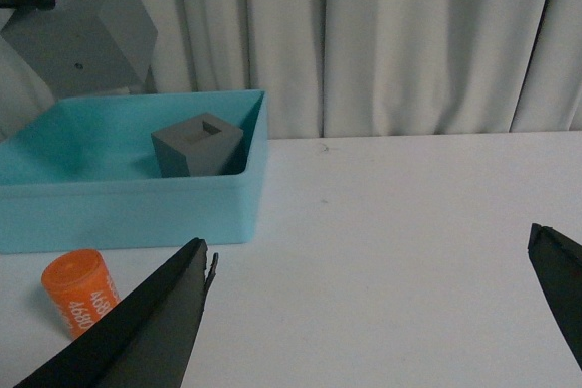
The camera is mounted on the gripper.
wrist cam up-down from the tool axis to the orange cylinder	down by 186 millimeters
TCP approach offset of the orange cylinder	152 millimeters
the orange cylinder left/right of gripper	left
